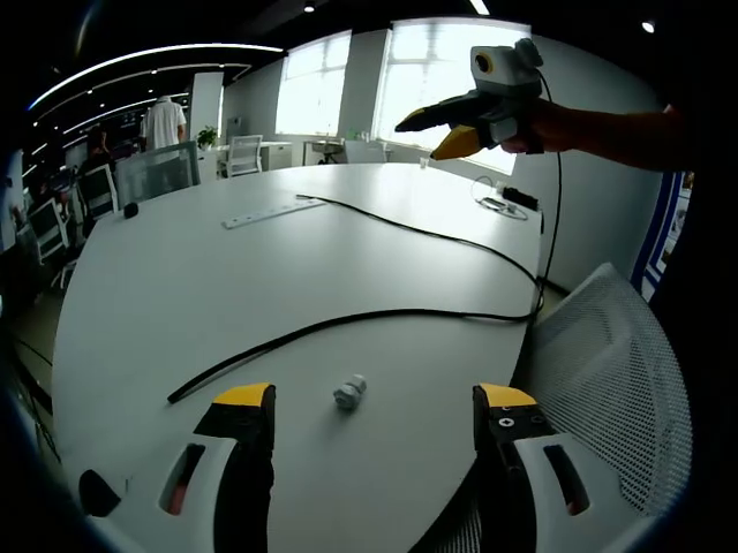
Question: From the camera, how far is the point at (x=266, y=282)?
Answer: 13.0 inches

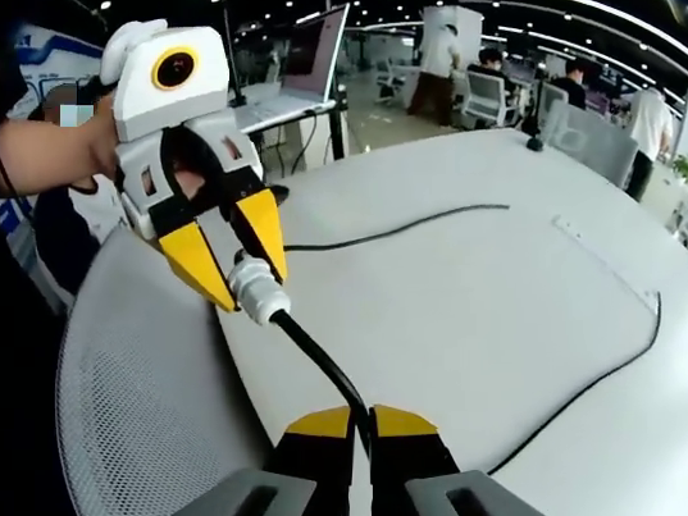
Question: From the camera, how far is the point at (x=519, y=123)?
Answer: 85.4 inches

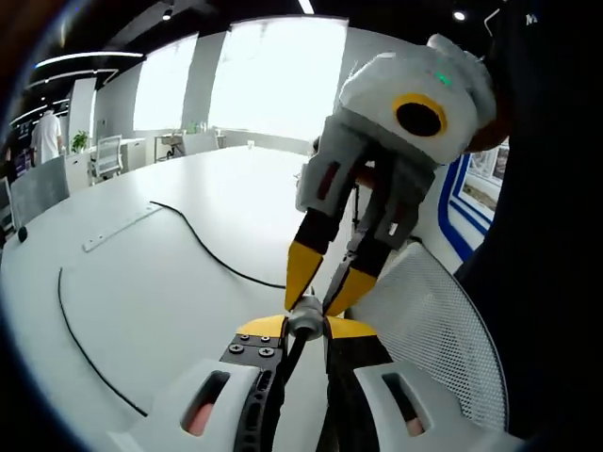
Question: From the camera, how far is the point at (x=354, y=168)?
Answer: 4.7 inches

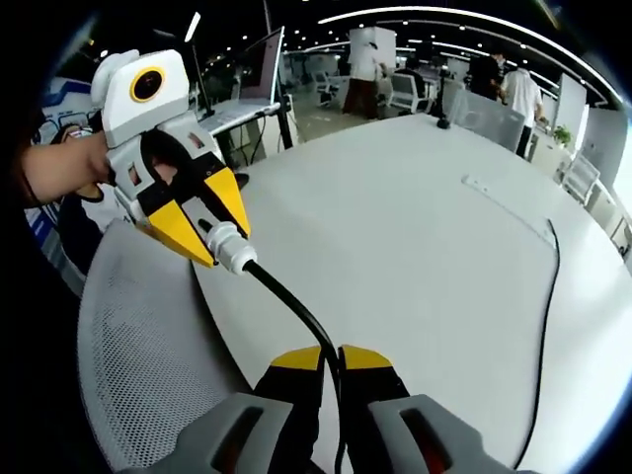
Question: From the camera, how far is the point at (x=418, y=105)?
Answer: 81.2 inches

